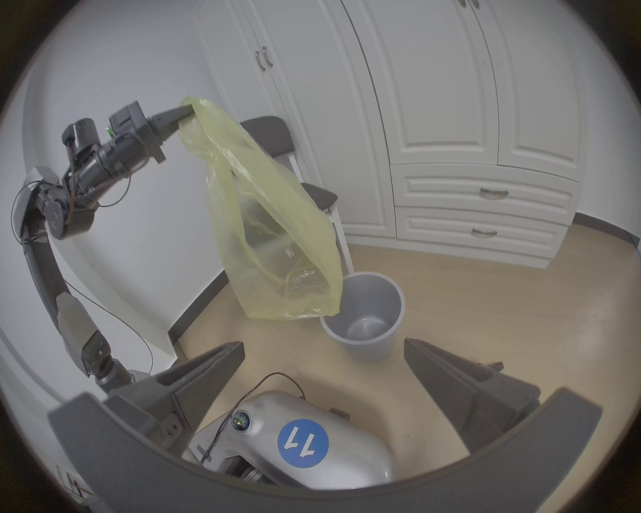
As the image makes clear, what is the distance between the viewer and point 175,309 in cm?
85.2

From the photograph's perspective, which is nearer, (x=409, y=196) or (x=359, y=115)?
(x=359, y=115)

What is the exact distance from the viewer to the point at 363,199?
777 millimetres

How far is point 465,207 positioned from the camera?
538 mm

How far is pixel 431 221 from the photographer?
26.30 inches

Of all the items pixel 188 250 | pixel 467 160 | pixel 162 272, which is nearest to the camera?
pixel 467 160

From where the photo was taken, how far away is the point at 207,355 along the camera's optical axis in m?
0.061

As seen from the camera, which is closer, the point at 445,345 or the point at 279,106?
the point at 445,345

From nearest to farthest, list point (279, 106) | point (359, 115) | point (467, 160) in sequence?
point (467, 160) → point (359, 115) → point (279, 106)

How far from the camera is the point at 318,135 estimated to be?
65.1 cm

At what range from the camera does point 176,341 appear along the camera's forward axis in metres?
0.829

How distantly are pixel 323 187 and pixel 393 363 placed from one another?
817 mm

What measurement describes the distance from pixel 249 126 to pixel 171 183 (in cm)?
58.8

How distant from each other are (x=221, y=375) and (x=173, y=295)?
1.168 metres

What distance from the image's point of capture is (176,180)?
0.780 m

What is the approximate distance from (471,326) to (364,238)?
2.162ft

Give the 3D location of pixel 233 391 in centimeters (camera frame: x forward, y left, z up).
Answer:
(55.3, 36.0, -55.4)

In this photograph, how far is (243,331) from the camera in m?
0.787

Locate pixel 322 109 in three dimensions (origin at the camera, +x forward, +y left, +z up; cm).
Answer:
(56.1, -0.8, 58.4)

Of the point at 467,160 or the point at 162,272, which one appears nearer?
the point at 467,160

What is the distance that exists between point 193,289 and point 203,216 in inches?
18.47

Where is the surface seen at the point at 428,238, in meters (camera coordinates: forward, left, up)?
(0.732, -0.503, 0.084)

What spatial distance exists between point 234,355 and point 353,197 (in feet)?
2.696
